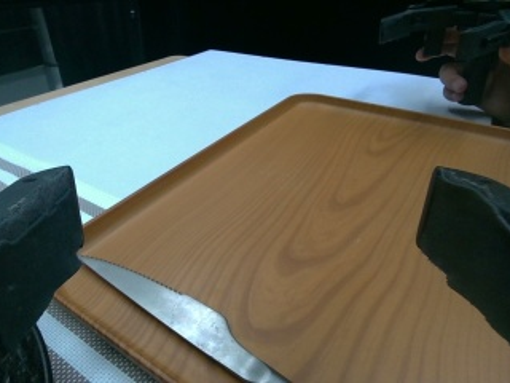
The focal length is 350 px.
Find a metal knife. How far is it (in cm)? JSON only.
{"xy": [190, 318], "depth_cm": 17.3}
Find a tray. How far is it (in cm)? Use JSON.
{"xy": [273, 227], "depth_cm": 23.2}
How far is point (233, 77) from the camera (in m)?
0.56
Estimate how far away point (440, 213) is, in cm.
8.0
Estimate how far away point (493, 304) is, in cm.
6.8
